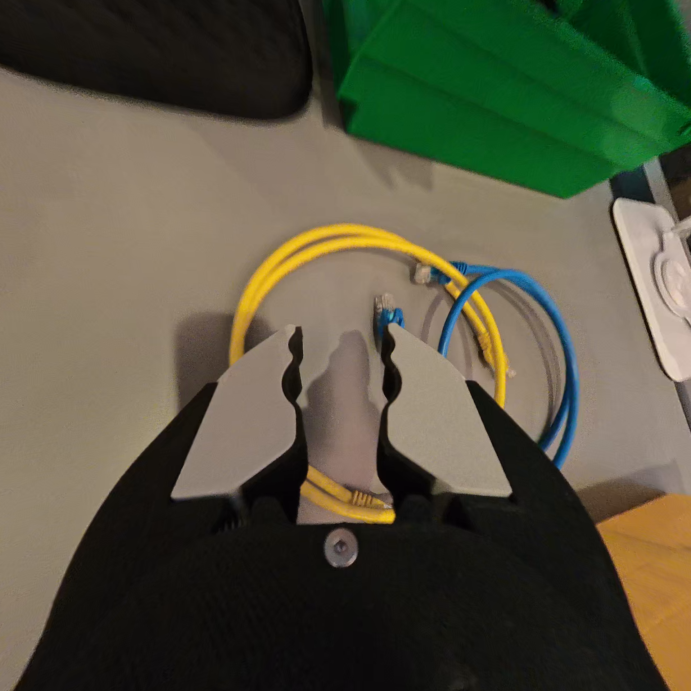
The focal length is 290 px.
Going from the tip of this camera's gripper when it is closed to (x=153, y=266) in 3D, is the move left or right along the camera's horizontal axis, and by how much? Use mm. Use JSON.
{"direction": "left", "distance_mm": 96}

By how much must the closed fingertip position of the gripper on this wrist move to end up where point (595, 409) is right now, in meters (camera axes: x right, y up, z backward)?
(0.232, -0.066, -0.123)

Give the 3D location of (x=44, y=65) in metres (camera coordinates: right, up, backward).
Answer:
(-0.141, 0.132, -0.136)

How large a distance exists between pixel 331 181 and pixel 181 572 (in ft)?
0.701

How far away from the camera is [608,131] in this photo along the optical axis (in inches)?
8.55

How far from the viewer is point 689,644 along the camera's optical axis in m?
0.113

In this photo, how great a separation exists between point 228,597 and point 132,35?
0.235m

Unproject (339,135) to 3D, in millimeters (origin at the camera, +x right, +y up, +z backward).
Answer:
(-4, 152, -209)

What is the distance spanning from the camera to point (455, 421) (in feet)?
0.260

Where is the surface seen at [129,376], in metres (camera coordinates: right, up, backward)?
(-0.100, -0.015, -0.135)

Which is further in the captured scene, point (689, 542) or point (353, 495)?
point (689, 542)

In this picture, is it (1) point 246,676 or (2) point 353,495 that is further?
(2) point 353,495

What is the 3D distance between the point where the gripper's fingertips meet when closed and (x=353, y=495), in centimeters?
9.0

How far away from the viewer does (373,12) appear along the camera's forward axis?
23.5 cm

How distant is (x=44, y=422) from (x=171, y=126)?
0.536ft

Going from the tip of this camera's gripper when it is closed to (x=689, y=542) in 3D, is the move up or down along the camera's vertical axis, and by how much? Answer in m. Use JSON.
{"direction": "down", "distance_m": 0.135}

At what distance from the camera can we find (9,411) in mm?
117

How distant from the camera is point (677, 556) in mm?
173

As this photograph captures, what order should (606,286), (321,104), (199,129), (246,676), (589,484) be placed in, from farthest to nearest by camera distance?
(606,286) → (589,484) → (321,104) → (199,129) → (246,676)

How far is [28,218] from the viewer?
0.130 metres

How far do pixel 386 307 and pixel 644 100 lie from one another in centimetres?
21.8

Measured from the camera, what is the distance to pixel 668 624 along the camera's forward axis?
0.124 m

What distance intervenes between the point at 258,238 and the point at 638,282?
42.5 centimetres

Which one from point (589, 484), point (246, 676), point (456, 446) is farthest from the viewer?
point (589, 484)

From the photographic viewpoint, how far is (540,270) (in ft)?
0.903

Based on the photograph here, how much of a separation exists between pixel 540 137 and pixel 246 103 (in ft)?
0.698

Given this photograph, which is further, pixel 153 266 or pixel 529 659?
pixel 153 266
